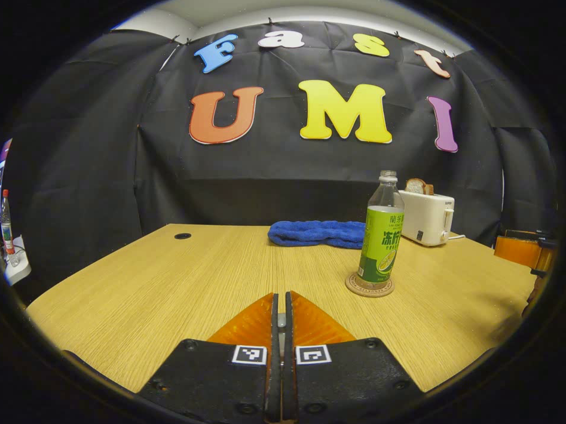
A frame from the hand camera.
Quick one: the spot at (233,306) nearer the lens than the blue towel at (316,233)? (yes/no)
yes
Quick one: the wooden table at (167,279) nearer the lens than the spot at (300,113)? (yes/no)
yes
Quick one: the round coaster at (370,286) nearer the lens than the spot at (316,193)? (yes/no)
yes
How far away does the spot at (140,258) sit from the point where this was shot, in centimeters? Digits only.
34.0
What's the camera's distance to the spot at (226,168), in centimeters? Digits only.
62.7
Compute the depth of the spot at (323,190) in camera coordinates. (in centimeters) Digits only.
60.9
